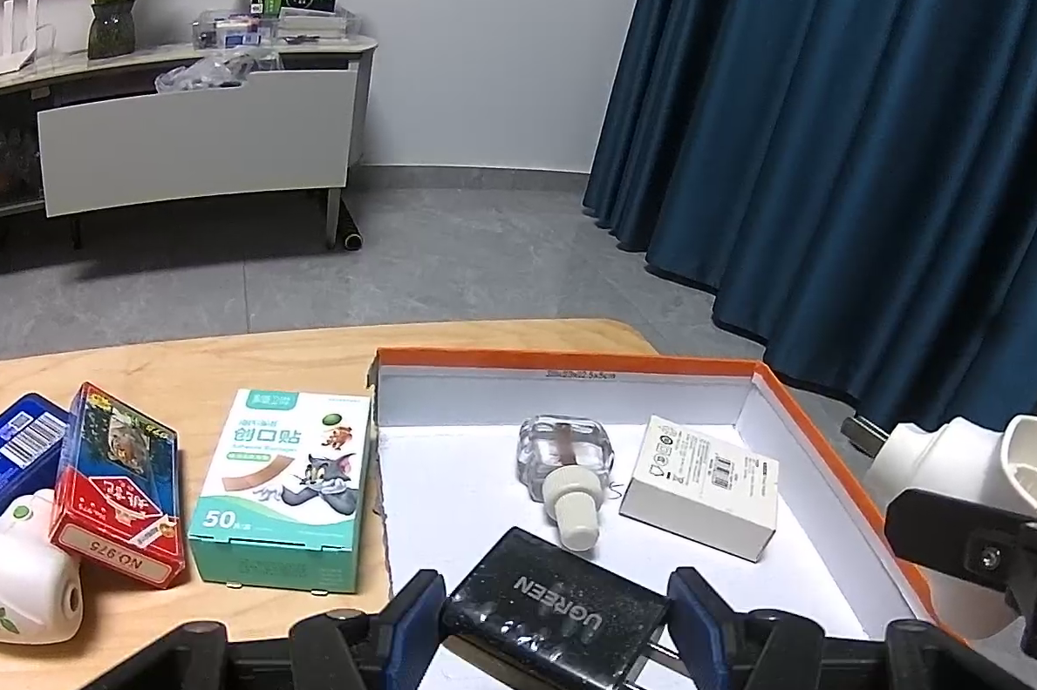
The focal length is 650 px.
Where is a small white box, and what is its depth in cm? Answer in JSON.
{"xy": [700, 490], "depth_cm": 30.9}
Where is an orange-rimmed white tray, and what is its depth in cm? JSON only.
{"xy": [561, 364], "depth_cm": 34.5}
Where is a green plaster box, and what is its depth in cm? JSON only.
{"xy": [282, 490], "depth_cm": 25.2}
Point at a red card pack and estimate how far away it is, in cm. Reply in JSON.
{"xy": [116, 486], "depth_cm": 22.4}
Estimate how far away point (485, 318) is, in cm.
121.1
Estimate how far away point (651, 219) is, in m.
1.568
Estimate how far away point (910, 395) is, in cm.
104.3
